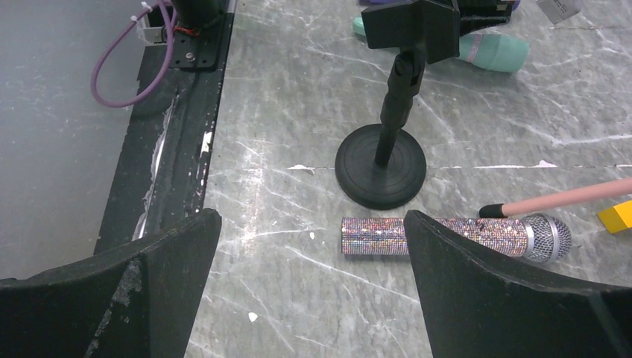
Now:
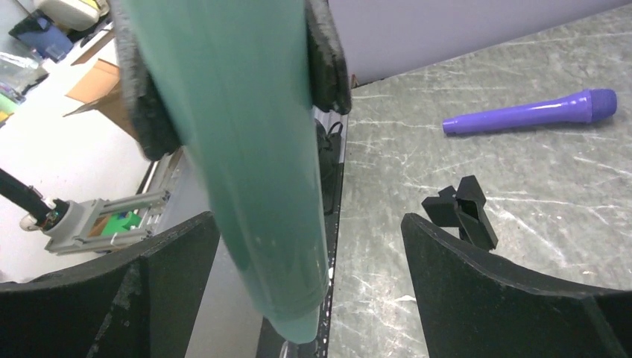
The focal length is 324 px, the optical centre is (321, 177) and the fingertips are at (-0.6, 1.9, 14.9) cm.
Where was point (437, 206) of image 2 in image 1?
[381, 12]
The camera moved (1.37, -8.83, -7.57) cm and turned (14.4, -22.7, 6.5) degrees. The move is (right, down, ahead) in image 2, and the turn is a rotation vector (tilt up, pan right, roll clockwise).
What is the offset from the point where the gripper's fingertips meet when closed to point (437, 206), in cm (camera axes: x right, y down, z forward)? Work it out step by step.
Same point in image 1: (381, 12)
Lens distortion: small
Corrected for the turn = (381, 12) rotated by (-14.4, 22.7, -6.5) degrees = (502, 76)
Shift in y = 76 - 206 = -130 px
Pixels from centre = 76 - 177 = -101 px
Depth = (focal length * move down - pixels from centre * move ahead) / shift = (324 * (-8.83) - (-101) * (-7.57)) / (-130) = (-2860.92 - 764.57) / (-130) = -3625.49 / (-130) = 27.9 cm
Right of the camera = (x - centre x) * depth / focal length = (437 - 321) * 27.9 / 324 = 10.0 cm
Down from the camera = (y - centre y) * depth / focal length = (206 - 177) * 27.9 / 324 = 2.5 cm
From the fingertips = (right, down, depth) - fingertips = (10.0, 2.5, 27.9) - (-0.6, 1.9, 14.9) = (10.6, 0.6, 13.0) cm
Is that point where the fingertips would close? no
